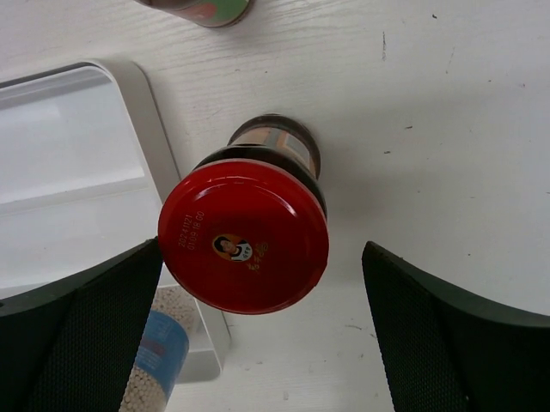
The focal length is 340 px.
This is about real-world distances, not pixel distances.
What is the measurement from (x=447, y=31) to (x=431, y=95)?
0.125 ft

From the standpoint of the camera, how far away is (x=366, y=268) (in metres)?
0.146

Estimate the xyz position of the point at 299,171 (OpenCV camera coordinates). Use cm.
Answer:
(1.0, -1.6, 13.3)

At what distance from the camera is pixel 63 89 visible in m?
0.235

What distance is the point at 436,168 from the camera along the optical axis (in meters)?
0.241

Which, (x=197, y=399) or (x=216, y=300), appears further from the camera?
(x=197, y=399)

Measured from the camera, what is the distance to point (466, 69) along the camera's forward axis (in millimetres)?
214

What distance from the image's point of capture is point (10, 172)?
0.868ft

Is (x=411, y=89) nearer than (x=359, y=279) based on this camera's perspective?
Yes

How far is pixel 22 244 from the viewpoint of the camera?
293 millimetres

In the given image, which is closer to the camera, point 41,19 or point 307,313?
point 41,19

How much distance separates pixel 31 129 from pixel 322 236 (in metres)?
0.246

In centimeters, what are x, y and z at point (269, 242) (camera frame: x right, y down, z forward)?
(-0.2, 1.2, 12.4)

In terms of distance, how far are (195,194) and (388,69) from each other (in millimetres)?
166

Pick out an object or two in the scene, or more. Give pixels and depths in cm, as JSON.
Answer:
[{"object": "shaker", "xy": [155, 360], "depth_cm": 23.0}]

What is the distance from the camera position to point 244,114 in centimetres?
23.8

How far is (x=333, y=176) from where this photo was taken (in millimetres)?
251

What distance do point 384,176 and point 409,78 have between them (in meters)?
0.068
